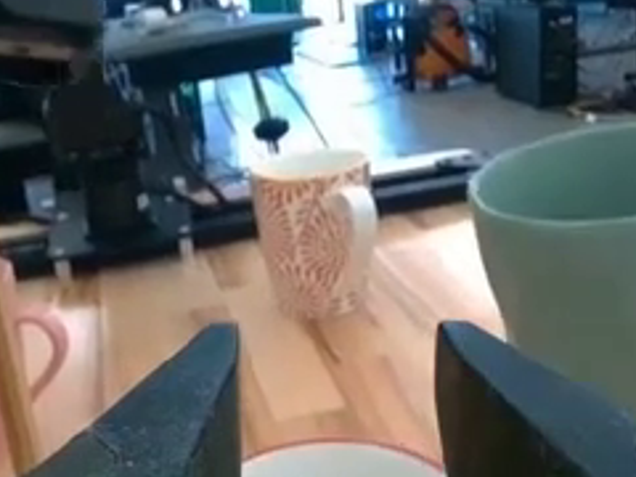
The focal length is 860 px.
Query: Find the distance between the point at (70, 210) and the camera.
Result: 80.5 centimetres.
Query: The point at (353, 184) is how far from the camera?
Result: 56.8 centimetres.
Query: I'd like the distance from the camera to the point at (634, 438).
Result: 7.7 centimetres.
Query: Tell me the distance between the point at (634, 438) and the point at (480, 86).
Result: 534.3 centimetres.
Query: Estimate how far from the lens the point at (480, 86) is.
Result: 524.9 centimetres.
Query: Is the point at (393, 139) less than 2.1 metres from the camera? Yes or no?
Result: No.
